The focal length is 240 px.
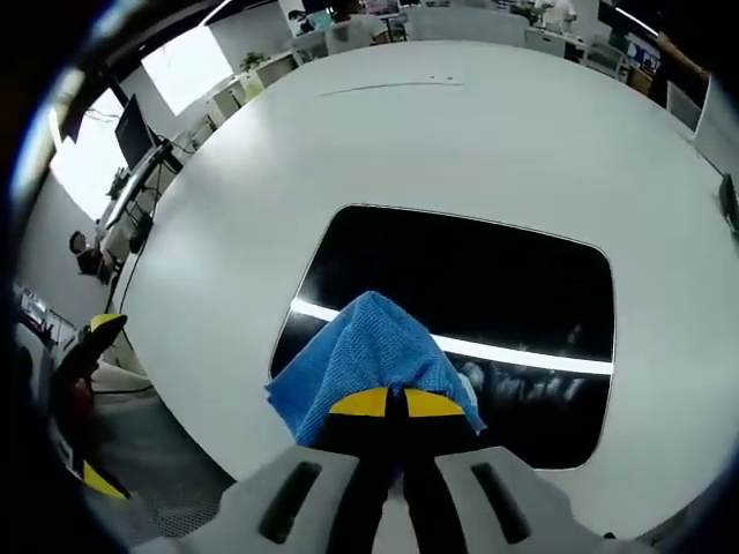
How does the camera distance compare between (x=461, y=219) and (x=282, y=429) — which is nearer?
(x=282, y=429)

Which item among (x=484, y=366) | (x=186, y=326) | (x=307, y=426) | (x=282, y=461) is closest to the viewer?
(x=282, y=461)

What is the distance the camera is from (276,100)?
1.523 ft

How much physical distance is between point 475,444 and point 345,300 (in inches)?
4.73

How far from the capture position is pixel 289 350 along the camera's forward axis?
0.507ft

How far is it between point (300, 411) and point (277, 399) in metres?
0.02

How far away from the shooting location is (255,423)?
0.14m

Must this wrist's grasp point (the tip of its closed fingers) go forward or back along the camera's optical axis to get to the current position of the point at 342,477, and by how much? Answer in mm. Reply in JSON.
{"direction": "back", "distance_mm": 79}

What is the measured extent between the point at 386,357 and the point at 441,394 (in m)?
0.03

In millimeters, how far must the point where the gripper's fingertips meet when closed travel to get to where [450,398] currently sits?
33

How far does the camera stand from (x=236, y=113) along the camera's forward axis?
0.57 m

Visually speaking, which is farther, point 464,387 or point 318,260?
point 318,260

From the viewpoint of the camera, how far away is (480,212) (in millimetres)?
173

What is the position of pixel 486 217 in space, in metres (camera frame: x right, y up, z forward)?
(0.078, 0.049, 0.169)

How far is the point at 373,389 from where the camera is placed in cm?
10.0

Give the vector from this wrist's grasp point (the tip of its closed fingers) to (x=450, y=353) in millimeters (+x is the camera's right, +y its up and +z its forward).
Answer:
(27, 14, 3)

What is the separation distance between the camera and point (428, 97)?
281 millimetres

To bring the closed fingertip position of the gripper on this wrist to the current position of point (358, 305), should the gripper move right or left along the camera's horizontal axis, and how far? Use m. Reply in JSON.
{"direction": "left", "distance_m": 0.024}

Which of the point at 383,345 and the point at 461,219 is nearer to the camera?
the point at 383,345

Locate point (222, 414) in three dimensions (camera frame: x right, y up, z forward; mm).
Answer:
(-134, -111, 147)

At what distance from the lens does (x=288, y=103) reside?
16.41 inches

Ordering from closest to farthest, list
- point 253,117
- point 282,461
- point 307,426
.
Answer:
1. point 282,461
2. point 307,426
3. point 253,117

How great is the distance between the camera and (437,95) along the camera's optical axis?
281mm

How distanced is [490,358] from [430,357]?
0.138 feet

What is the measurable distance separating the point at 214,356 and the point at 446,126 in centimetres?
34.0

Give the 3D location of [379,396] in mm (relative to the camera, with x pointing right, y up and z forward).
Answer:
(-2, -48, 94)

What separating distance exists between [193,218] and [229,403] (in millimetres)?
296
